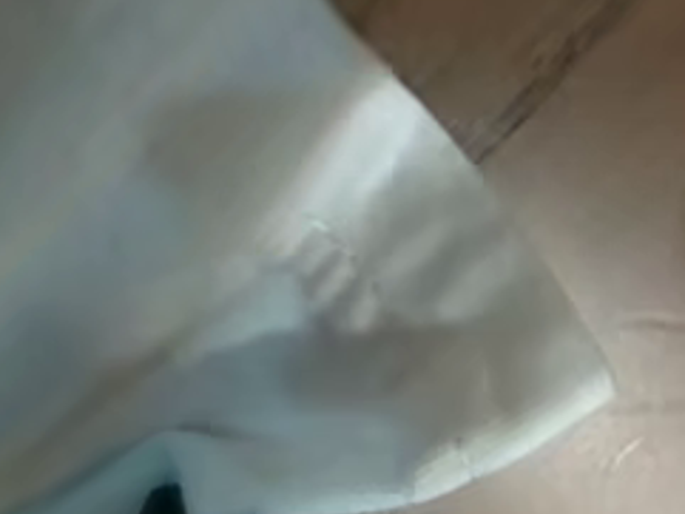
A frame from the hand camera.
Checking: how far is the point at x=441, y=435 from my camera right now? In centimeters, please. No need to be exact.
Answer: roughly 10 centimeters
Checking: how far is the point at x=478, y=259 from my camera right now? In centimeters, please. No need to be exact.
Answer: roughly 9 centimeters
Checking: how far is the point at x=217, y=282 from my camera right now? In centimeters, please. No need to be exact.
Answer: roughly 9 centimeters
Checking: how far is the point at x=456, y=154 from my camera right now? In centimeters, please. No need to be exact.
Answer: roughly 9 centimeters
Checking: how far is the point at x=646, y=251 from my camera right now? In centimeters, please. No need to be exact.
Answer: roughly 9 centimeters
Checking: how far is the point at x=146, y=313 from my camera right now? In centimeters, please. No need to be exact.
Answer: roughly 9 centimeters
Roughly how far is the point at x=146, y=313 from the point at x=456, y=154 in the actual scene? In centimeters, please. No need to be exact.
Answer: roughly 3 centimeters
